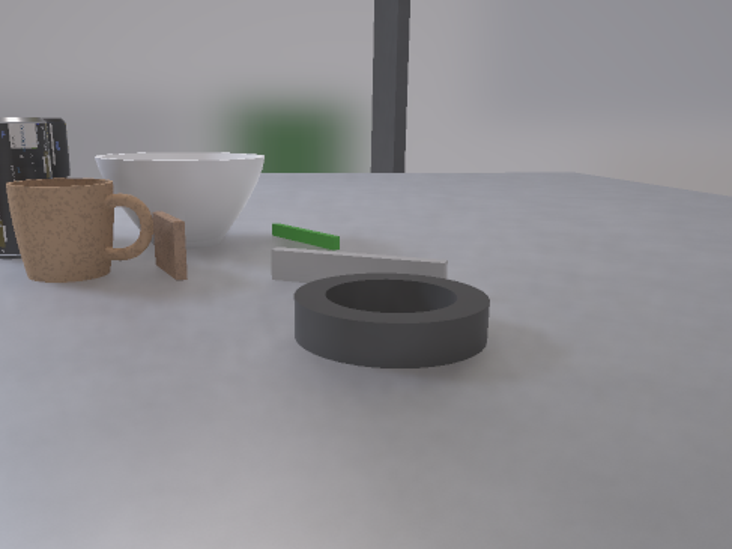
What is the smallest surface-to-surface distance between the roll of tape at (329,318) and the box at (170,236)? 14.2 cm
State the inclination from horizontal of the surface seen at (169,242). 90°
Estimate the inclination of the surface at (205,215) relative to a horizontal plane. 57°
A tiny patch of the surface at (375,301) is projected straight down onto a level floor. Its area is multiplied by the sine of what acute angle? 0°
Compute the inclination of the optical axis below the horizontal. 13°
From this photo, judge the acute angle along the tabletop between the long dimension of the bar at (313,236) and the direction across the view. 49°
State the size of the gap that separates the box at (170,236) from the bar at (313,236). 15.7 cm
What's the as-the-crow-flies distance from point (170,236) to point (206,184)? 10.1 cm
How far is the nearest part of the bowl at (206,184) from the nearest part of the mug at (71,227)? 4.1 cm
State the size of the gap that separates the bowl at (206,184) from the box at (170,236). 3.9 cm
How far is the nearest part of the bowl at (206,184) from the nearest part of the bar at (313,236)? 4.2 cm
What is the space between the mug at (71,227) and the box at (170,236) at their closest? 1.0 cm
